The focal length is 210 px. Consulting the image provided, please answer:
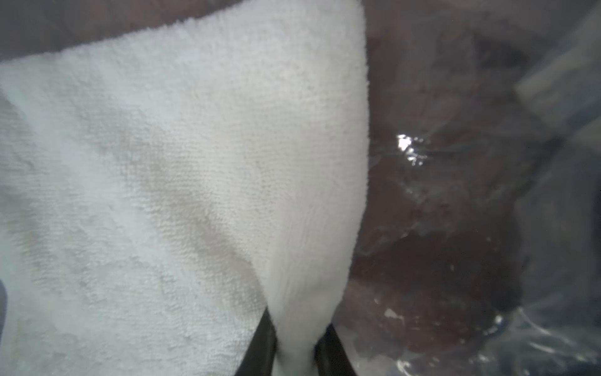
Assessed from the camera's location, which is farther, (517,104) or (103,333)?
(103,333)

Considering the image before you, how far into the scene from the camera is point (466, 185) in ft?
0.29

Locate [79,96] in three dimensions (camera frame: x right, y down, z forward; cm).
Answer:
(-9.0, -3.6, 8.8)

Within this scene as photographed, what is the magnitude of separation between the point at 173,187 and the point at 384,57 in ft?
0.32

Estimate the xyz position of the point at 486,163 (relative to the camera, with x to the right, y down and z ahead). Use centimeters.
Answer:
(7.7, -1.0, 8.5)

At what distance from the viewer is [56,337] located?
105 millimetres

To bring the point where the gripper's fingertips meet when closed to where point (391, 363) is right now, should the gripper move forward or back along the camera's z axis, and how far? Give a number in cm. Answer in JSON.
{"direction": "forward", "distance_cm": 2.1}

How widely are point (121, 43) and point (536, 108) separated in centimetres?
16.0

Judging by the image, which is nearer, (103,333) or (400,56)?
(400,56)

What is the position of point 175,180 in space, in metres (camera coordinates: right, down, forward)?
(-0.049, -0.003, 0.085)

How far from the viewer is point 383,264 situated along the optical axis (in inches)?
4.14

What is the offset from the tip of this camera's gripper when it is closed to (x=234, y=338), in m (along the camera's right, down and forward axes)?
(-0.033, 0.022, 0.015)

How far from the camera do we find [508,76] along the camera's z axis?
0.08m

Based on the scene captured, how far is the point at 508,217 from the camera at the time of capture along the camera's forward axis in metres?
0.09

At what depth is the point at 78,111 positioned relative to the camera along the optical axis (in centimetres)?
8.8

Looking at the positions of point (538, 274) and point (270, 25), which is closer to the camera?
point (270, 25)

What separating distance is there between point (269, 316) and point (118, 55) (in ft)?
0.37

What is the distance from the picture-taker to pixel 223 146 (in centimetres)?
8.1

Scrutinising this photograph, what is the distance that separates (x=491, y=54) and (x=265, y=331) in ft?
0.40

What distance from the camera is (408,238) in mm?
99

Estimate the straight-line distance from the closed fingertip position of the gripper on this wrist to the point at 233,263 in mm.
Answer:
36

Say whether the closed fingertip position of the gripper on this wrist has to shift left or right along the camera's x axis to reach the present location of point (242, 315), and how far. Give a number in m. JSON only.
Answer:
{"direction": "left", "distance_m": 0.028}

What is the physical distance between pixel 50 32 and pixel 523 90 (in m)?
0.20

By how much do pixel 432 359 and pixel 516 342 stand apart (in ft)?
0.12

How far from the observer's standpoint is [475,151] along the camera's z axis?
0.09 m
